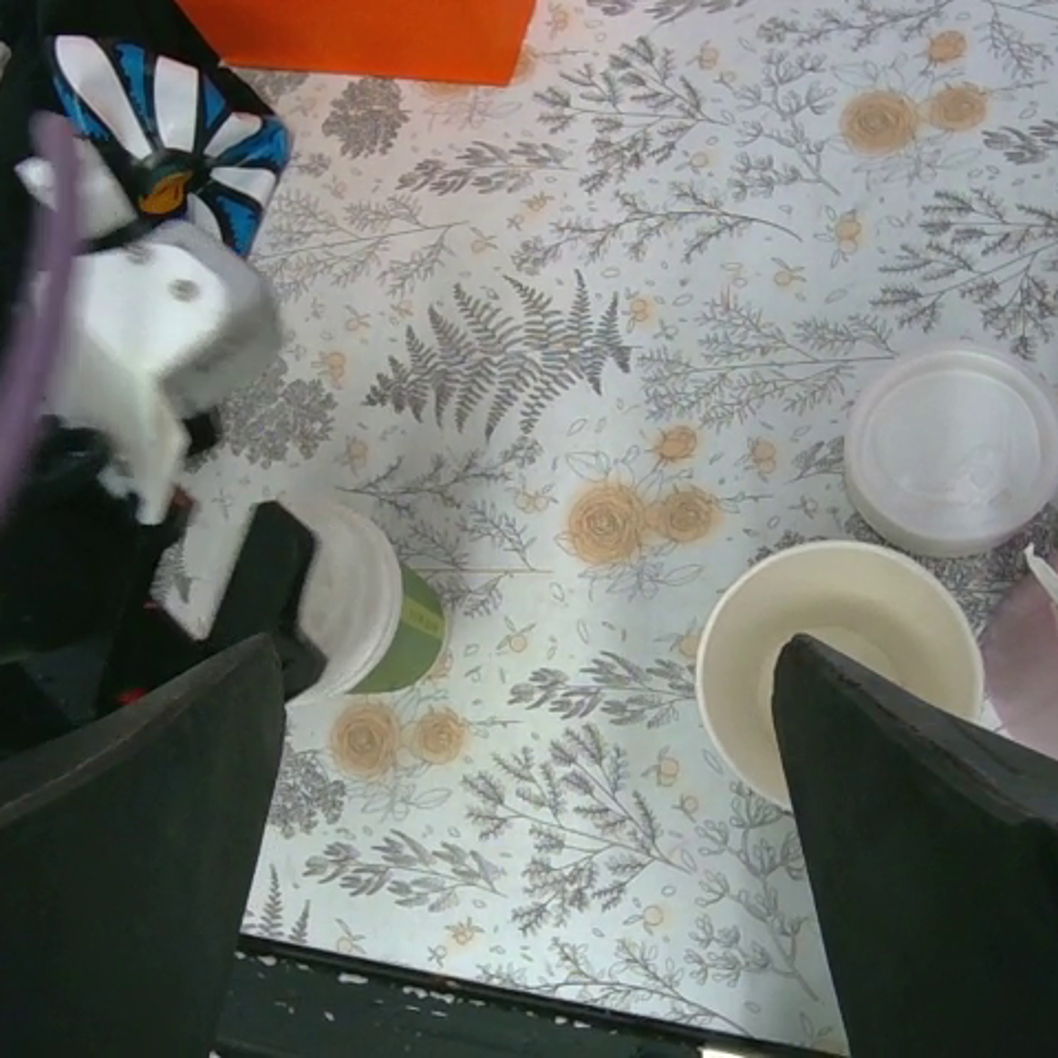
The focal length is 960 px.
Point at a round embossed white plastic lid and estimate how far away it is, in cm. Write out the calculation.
Position in the image: (959, 424)
Opposite edges: (871, 523), (1035, 375)
Span in pixels = sqrt((1035 - 871)^2 + (523 - 375)^2) = 221 px
Actual span: about 9.5 cm
Distance = focal length * actual span / span in pixels = 960 * 9.5 / 221 = 41.3 cm
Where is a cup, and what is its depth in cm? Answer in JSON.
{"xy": [836, 589], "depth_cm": 31.5}
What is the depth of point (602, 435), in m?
0.515
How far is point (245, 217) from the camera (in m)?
0.596
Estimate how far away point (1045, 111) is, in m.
0.493
